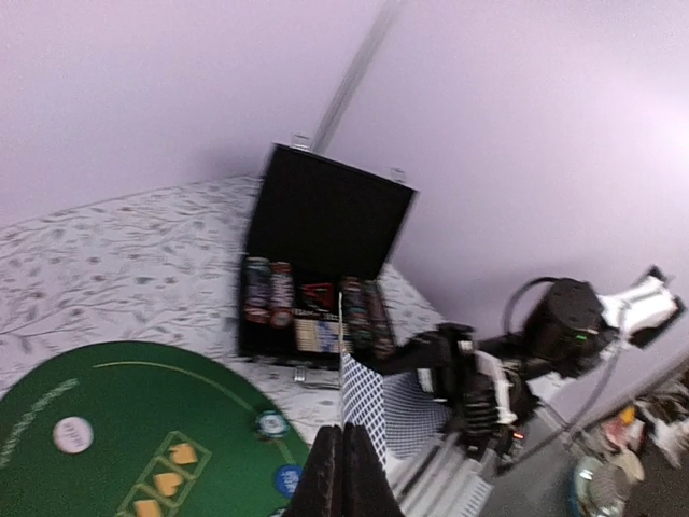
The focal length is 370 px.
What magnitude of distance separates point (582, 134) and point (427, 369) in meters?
0.59

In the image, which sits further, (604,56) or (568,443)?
(568,443)

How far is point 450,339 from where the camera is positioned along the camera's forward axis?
0.31m

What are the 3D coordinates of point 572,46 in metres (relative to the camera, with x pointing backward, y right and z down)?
(-0.542, 0.451, -0.405)

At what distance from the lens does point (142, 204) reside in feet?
2.15

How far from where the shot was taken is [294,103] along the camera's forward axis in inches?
32.23

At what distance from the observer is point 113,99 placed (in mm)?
489

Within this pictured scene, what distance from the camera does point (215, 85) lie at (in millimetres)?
629

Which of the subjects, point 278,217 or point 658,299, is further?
point 278,217

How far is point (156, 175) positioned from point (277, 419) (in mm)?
531

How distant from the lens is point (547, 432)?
2.290 feet

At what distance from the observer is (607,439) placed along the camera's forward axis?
667 millimetres

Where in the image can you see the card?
(365,404)

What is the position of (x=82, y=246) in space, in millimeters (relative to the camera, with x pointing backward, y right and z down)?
(-522, -445, -13)

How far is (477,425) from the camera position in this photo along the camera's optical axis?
0.754ft

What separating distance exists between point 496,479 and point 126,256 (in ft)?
2.57

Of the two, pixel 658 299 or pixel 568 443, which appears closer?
pixel 658 299

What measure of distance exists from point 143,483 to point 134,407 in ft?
0.34
